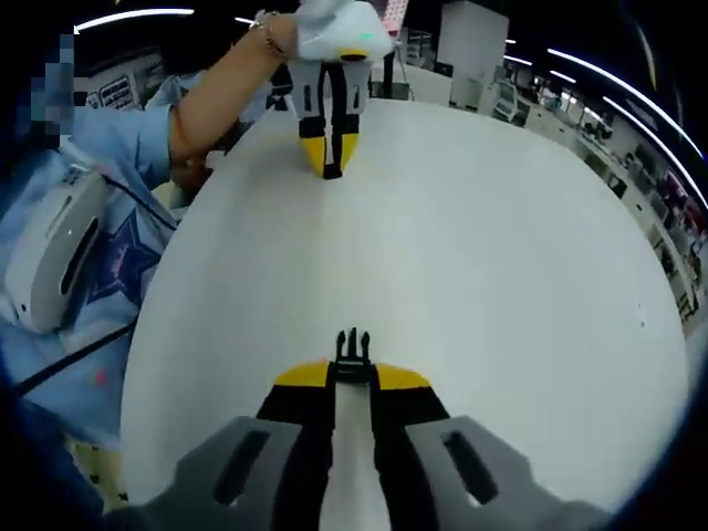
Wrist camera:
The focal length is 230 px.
Can you tell me which is farther away, point 486,107 or point 470,272?
a: point 486,107
b: point 470,272

a

From this vantage point, how far off is point 279,282?
a: 0.162 metres
b: 0.246 metres

a

Need to know the nearer one: point 470,318 or point 336,465.
a: point 336,465
b: point 470,318

a

Is point 531,142 or point 427,274 the nearer one?
a: point 427,274
b: point 531,142

a

How much is the distance from point 427,274 to point 470,272?
a: 0.068 metres
b: 0.038 metres

b

